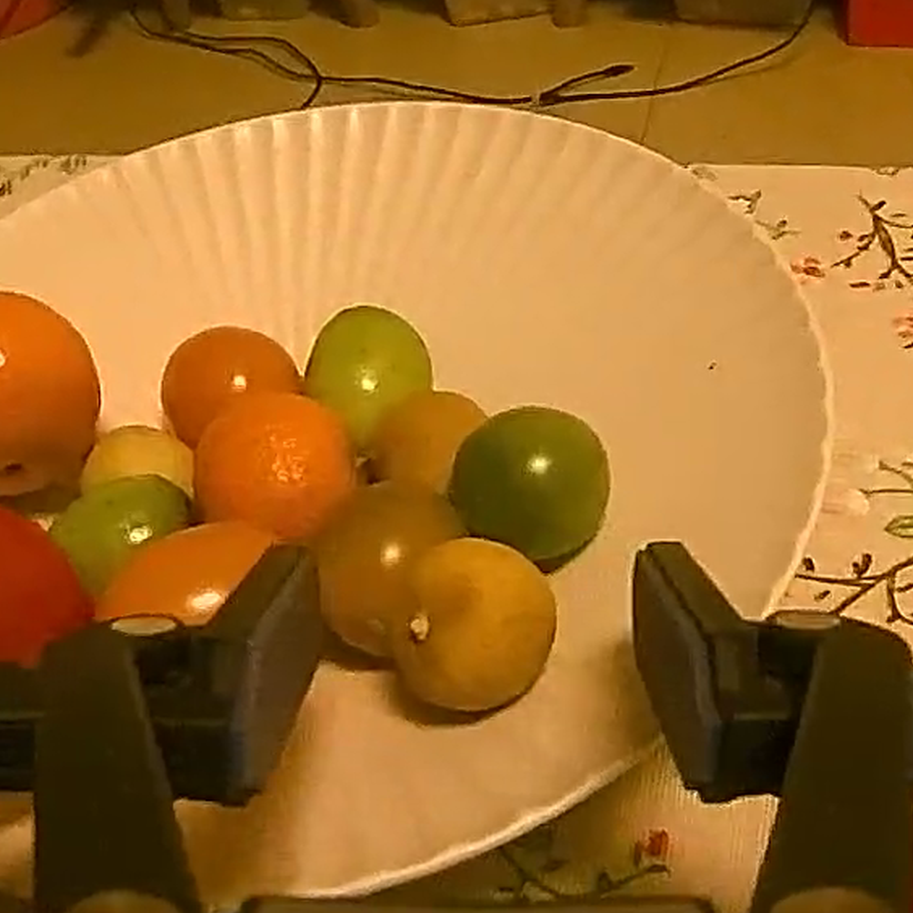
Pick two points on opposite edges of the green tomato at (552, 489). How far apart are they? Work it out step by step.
True size ≈ 2.7 cm
Edge pixels: (460, 446), (604, 513)
Size in the image = √((604 - 460)² + (513 - 446)²) = 159 px
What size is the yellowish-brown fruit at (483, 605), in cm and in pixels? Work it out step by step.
True size ≈ 2.6 cm
Edge pixels: (453, 711), (500, 546)
Size in the image = √((500 - 453)² + (711 - 546)²) = 172 px
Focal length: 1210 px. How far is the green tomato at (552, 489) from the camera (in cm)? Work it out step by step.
Depth = focal length · true size / size in the image = 1210 · 2.7 / 159 = 20.5 cm
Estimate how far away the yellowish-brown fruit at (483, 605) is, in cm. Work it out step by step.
Depth = focal length · true size / size in the image = 1210 · 2.6 / 172 = 18.3 cm
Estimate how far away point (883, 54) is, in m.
1.09
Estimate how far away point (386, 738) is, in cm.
18.0
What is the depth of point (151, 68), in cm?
125.4
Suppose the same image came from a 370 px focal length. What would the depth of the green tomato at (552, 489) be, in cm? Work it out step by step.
Depth = focal length · true size / size in the image = 370 · 2.7 / 159 = 6.3 cm
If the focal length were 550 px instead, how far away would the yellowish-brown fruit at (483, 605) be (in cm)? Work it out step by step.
Depth = focal length · true size / size in the image = 550 · 2.6 / 172 = 8.3 cm
